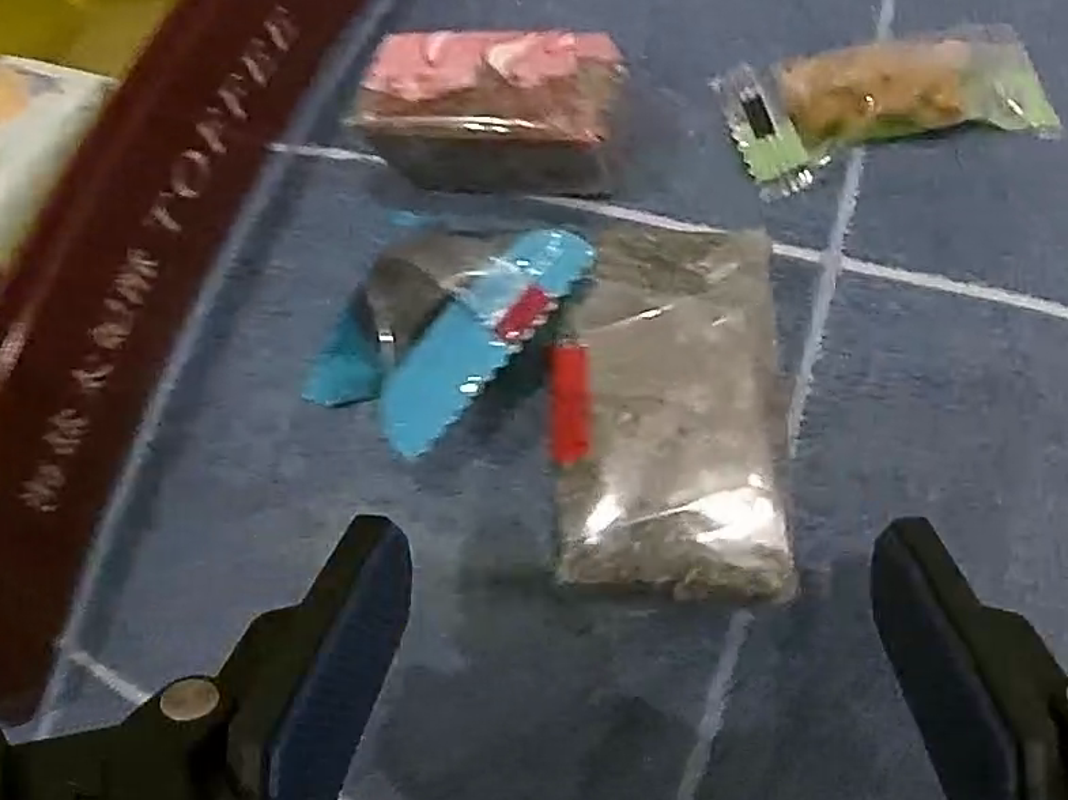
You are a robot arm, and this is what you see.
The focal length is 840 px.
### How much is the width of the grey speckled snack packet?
~2.9 cm.

